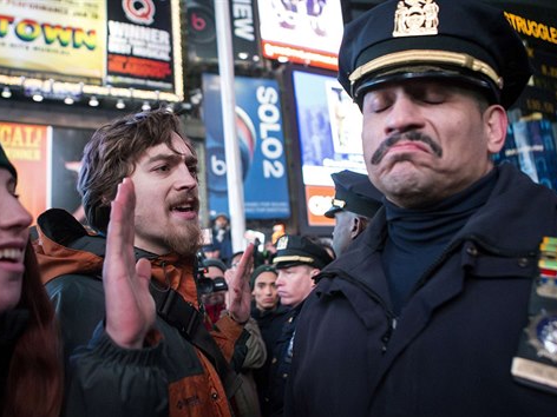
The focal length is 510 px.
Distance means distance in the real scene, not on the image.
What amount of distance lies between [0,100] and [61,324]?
662 inches

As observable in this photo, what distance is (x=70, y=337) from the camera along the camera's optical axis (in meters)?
1.81

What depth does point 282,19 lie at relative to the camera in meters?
17.1

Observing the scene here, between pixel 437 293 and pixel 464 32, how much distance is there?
0.96 meters

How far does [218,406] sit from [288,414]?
0.90ft

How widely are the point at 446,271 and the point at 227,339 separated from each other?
1.30m

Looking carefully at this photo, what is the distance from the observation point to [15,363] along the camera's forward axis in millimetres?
1530

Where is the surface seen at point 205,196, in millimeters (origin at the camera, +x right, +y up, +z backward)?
(-2706, 461, -18824)

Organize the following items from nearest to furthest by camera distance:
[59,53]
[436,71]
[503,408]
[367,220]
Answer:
[503,408] < [436,71] < [367,220] < [59,53]

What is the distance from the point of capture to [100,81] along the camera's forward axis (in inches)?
620

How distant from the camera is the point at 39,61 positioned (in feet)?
49.0

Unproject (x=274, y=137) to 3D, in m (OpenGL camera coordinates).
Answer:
(-0.16, 2.63, -18.82)

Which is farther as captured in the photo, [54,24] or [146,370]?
[54,24]

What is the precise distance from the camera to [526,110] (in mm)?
8300

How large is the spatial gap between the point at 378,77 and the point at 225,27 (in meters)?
8.70

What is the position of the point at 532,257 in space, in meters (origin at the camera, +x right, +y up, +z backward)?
(0.77, -0.15, -1.60)

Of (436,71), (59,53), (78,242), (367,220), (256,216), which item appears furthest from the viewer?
(256,216)

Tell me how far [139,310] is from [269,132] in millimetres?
17445

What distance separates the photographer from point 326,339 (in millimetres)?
1872

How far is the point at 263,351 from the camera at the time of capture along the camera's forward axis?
320 centimetres

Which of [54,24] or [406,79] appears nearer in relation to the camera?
[406,79]

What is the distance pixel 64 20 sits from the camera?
15514 millimetres

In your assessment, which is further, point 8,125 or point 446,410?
point 8,125
